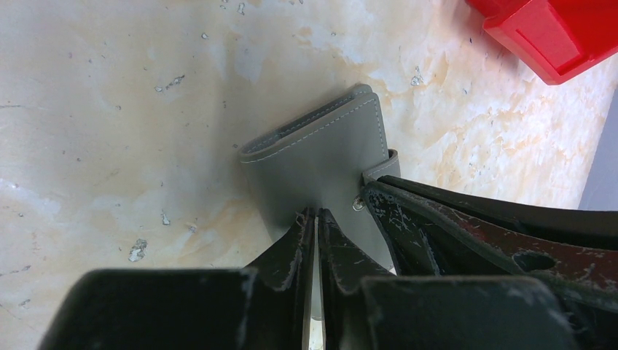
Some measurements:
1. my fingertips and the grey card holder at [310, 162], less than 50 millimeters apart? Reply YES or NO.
YES
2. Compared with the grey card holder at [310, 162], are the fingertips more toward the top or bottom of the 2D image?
bottom
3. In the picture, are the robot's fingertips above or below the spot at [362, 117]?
below
